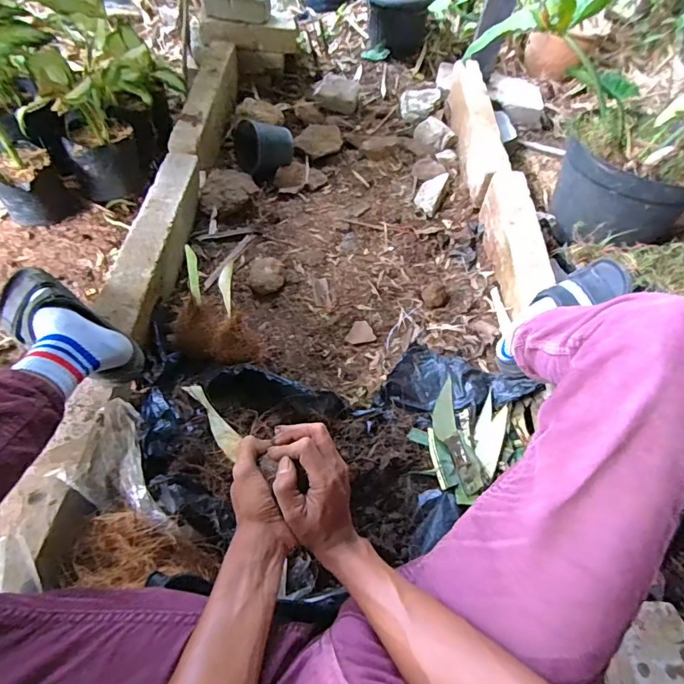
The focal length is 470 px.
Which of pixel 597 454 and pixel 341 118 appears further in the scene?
pixel 341 118

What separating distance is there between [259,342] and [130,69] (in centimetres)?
99.0

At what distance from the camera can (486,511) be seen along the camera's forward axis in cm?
44.5

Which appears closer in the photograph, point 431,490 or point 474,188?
point 431,490

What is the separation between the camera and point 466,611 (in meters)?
0.419

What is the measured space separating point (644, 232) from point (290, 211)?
0.915 meters

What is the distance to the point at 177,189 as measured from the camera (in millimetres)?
1056

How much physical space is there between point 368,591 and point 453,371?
0.553 m

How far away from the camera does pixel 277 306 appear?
1.055 meters

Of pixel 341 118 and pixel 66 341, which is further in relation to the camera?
pixel 341 118

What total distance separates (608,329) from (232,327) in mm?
643

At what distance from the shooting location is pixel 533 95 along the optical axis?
1.751 metres

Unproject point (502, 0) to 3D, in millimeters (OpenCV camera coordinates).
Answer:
(523, -1112, 1518)

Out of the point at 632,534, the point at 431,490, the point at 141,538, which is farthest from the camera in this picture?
the point at 431,490

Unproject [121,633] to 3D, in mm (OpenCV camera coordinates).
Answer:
(-177, 234, 374)

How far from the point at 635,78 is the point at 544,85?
376mm

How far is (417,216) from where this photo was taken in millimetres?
1302

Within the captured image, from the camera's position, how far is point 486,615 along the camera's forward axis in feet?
1.334

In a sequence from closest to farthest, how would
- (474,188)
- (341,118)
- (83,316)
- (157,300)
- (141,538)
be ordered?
1. (141,538)
2. (83,316)
3. (157,300)
4. (474,188)
5. (341,118)

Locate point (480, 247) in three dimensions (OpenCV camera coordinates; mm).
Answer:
(361, -247, 1217)

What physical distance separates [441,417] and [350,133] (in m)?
1.055

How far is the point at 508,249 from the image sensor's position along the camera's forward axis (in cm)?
104.4

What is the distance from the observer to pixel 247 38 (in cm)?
154.1
